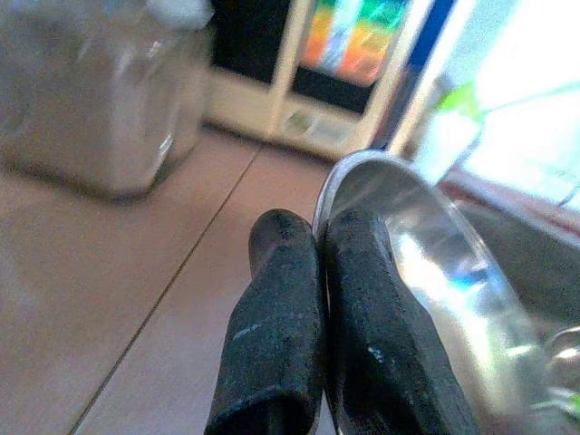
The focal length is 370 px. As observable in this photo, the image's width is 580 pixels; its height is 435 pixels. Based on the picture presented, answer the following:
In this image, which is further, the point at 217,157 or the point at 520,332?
the point at 217,157

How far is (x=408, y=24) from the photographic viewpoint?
0.921 feet

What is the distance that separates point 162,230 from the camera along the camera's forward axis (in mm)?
235

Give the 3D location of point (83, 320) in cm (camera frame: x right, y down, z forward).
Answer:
(-9.9, 4.9, 17.2)

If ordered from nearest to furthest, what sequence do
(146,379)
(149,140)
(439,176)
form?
(146,379), (149,140), (439,176)

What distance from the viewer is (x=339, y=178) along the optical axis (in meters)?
0.122

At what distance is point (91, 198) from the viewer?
240 millimetres

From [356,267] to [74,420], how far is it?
0.138 m

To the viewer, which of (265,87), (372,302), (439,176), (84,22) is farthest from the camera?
(439,176)

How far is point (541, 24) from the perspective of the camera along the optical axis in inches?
15.97

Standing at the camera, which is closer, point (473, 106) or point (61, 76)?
point (61, 76)

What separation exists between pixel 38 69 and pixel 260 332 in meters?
0.213

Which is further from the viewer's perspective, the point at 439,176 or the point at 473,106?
the point at 439,176

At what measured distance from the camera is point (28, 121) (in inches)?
8.40

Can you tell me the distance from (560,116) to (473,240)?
1.223ft

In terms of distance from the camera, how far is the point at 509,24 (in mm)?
410

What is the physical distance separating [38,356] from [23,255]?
0.212 ft

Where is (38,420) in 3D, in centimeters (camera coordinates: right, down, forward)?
(-9.5, 7.6, 13.6)

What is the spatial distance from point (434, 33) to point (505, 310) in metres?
0.213

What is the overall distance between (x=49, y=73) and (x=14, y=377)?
0.152 meters

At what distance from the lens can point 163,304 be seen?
0.192m

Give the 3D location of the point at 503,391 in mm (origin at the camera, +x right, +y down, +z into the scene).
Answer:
(108, 88, 185)

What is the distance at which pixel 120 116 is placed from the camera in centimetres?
20.7
